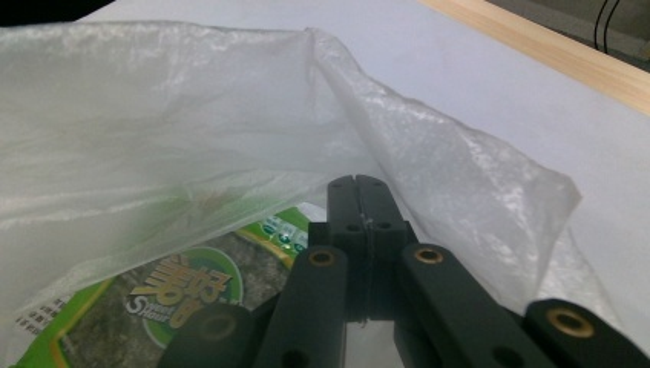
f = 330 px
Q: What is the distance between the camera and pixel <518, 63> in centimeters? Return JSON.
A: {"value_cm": 24}
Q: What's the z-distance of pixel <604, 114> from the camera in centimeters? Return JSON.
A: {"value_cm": 22}
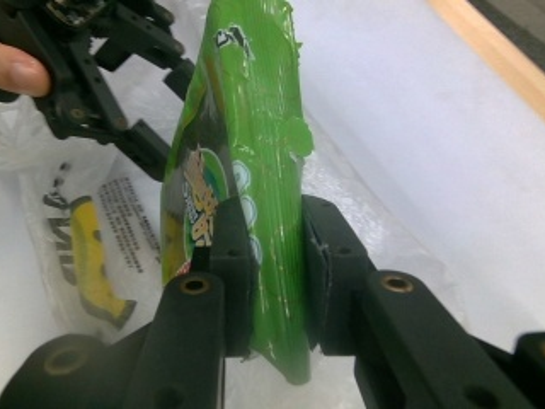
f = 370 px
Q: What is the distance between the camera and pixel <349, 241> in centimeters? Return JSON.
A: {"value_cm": 8}
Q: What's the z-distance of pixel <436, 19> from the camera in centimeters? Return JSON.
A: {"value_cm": 40}
